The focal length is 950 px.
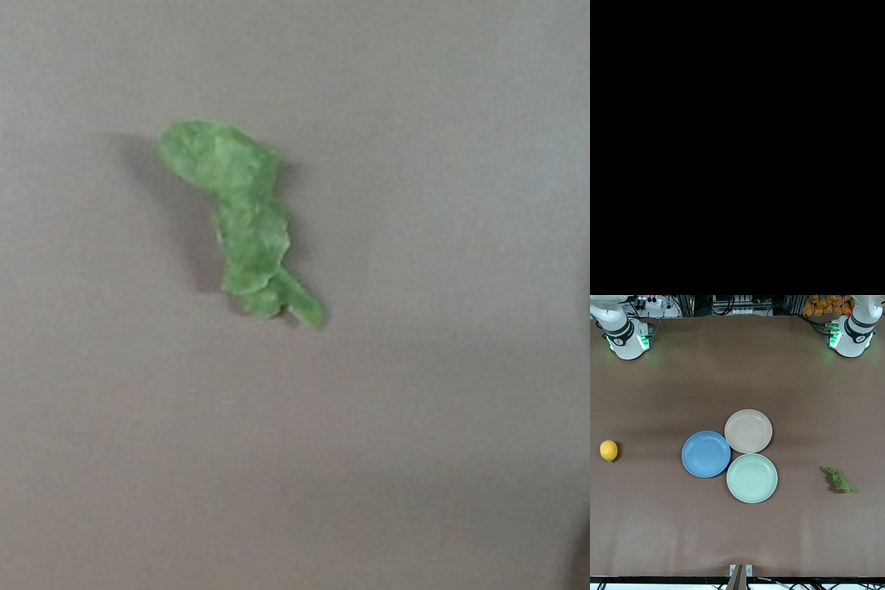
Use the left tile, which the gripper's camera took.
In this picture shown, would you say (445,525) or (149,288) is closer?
(149,288)

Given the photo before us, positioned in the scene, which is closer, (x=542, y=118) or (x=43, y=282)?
(x=43, y=282)

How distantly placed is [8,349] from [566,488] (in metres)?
0.369

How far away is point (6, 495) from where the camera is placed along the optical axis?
22.88 inches

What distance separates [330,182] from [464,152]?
3.26 inches

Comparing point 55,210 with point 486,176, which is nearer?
point 55,210

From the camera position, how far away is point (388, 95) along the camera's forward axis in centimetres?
60.1

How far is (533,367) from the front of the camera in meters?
0.627

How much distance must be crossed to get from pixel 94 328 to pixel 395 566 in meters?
0.251

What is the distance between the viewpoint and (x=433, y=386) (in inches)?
24.34

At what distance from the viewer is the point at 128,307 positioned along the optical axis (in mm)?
586

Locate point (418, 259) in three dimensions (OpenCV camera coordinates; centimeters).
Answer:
(7.4, -2.1, 61.1)

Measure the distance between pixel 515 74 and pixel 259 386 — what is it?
24.3cm

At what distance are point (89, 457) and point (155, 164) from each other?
18.8 centimetres

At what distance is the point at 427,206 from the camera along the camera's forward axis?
0.609m

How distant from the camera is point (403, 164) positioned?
1.985 feet

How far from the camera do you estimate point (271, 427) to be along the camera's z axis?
1.984ft

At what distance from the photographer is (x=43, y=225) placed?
1.883 feet

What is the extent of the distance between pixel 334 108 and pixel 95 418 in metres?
0.241

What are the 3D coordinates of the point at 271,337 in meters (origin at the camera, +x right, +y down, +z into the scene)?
(-0.016, 0.027, 0.601)

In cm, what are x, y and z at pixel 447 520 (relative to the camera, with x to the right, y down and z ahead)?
(9.7, 14.7, 62.7)
